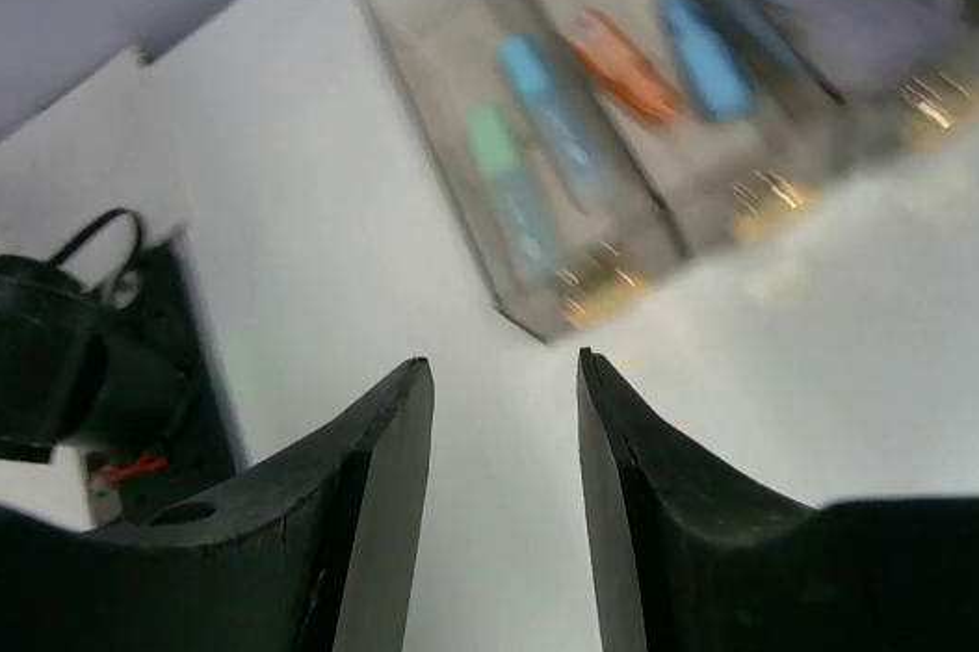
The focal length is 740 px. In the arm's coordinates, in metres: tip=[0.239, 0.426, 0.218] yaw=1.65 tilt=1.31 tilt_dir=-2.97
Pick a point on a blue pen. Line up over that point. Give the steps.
Blue pen: at (589, 173)
Going straight down, the gripper lands at: (664, 494)
Error right in the image ≈ -0.021 m
Error up in the image ≈ 0.153 m
Image right, in the arm's axes = (cos(yaw), sin(yaw)) = (cos(1.65), sin(1.65)) = (-0.079, 0.997)
Image up, in the arm's axes = (-sin(yaw), cos(yaw)) = (-0.997, -0.079)
Move = error right × image right + error up × image up = -0.021 × (-0.079, 0.997) + 0.153 × (-0.997, -0.079) = (-0.151, -0.033) m
Target = tip + move = (0.239, 0.426) + (-0.151, -0.033) = (0.088, 0.393) m
Distance to move = √((-0.151)² + (-0.033)²) = 0.155 m
Lined up before the move (within 0.02 m)? 0.155 ≥ 0.02, so no
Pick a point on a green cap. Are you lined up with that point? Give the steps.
Green cap: at (491, 140)
Going straight down, the gripper lands at: (664, 494)
Error right in the image ≈ -0.074 m
Error up in the image ≈ 0.184 m
Image right, in the arm's axes = (cos(yaw), sin(yaw)) = (cos(1.65), sin(1.65)) = (-0.079, 0.997)
Image up, in the arm's axes = (-sin(yaw), cos(yaw)) = (-0.997, -0.079)
Move = error right × image right + error up × image up = -0.074 × (-0.079, 0.997) + 0.184 × (-0.997, -0.079) = (-0.178, -0.088) m
Target = tip + move = (0.239, 0.426) + (-0.178, -0.088) = (0.061, 0.338) m
Distance to move = √((-0.178)² + (-0.088)²) = 0.199 m
Lined up (within 0.02 m)? 0.199 ≥ 0.02, so no
